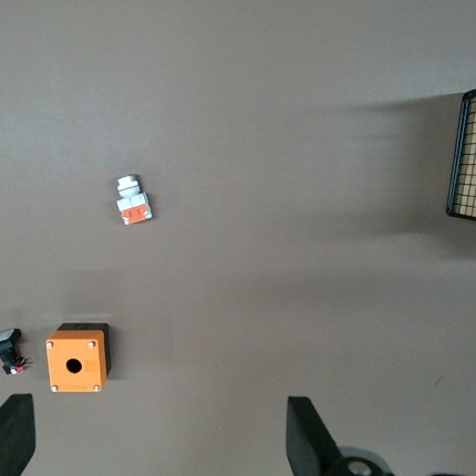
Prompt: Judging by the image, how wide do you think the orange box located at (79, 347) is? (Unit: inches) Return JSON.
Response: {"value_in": 3.2}

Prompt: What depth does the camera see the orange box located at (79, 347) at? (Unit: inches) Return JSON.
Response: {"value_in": 22.6}

